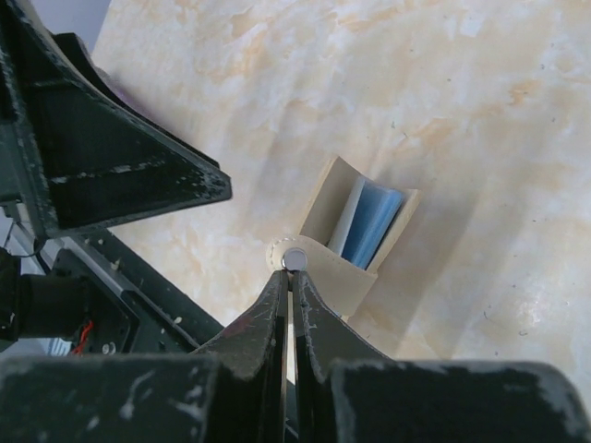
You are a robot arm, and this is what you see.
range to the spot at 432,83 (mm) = 239
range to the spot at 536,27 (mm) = 207
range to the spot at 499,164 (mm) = 206
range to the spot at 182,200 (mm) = 193
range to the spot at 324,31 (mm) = 302
